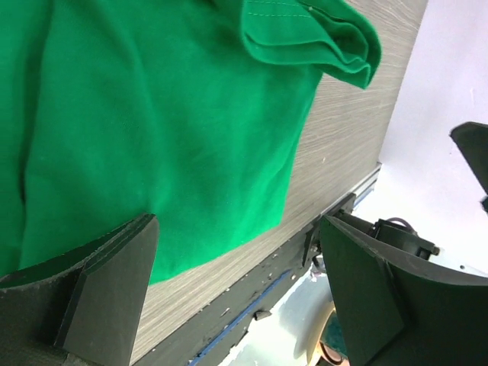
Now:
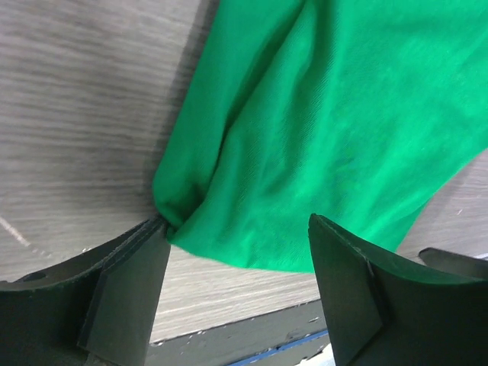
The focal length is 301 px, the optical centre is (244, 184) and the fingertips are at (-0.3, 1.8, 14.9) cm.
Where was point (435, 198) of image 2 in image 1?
[297, 156]
